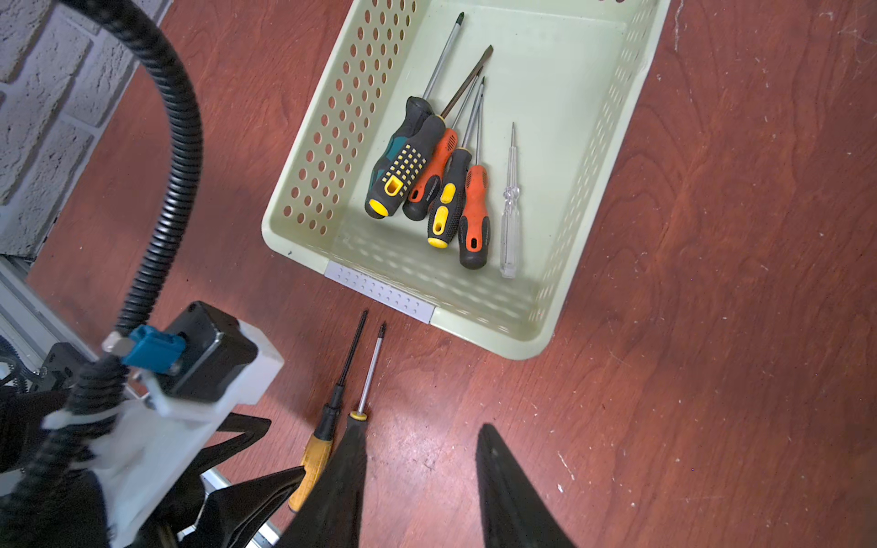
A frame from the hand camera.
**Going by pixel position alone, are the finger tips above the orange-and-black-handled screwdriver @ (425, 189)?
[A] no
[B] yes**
[A] no

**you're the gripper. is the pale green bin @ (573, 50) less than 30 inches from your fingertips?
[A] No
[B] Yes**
[B] Yes

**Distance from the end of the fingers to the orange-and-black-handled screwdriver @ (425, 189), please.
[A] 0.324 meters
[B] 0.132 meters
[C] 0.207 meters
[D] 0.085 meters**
[C] 0.207 meters

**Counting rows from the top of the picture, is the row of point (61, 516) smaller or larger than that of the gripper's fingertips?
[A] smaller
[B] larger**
[B] larger

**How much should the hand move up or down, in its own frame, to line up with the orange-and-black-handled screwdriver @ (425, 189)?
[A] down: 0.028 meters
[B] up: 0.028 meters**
[B] up: 0.028 meters

